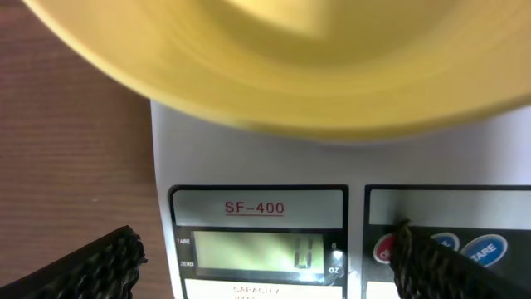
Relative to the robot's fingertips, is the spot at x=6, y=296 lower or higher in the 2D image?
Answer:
Lower.
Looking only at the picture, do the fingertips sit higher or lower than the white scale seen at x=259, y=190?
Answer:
Lower.
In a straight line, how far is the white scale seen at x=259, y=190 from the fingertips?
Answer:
Approximately 1.9 centimetres.
